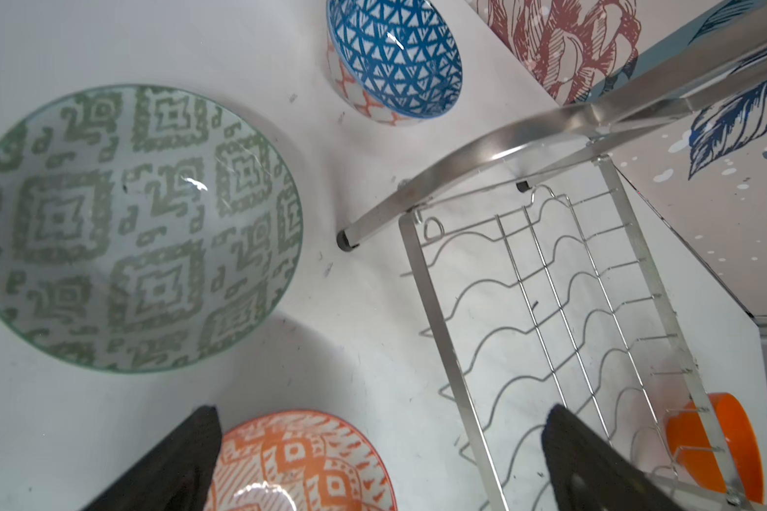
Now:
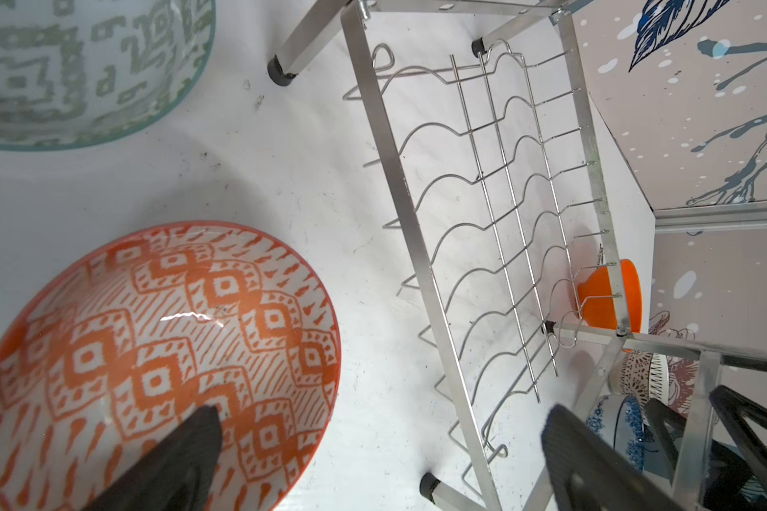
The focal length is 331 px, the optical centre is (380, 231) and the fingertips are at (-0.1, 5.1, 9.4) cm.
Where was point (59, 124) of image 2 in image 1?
[184, 323]
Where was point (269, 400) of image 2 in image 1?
out of view
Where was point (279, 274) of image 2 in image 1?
[342, 446]
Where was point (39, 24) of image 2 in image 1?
[179, 242]
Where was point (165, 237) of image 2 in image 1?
[253, 428]
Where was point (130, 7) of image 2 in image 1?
[240, 220]
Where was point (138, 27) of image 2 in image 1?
[244, 234]
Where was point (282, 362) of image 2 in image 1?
out of view
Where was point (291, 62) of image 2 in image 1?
[357, 239]
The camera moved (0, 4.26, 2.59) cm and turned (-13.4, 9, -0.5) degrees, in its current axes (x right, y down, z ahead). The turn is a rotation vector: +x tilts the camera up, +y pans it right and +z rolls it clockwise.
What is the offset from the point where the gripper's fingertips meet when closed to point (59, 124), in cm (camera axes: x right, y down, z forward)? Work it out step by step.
Same point in image 1: (184, 323)
Lens distortion: small, but non-square pixels can throw off triangulation
Estimated depth ≈ 12.5 cm
Right of the camera ≈ -12.2 cm
Down from the camera ≈ -3.8 cm
Offset = (right, down, depth) - fingertips = (-12.2, -3.8, 12.5) - (-0.1, 5.1, 9.4) = (-12.1, -8.9, 3.1) cm
Between the fingers? no
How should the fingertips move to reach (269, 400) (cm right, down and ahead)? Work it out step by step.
Same point in image 1: out of view, so can't triangulate
Estimated depth ≈ 16.2 cm
Right of the camera ≈ -5.4 cm
Down from the camera ≈ 7.7 cm
Offset = (right, down, depth) - fingertips = (-5.4, 7.7, 16.2) - (-0.1, 5.1, 9.4) = (-5.3, 2.6, 6.8) cm
Between the fingers? no
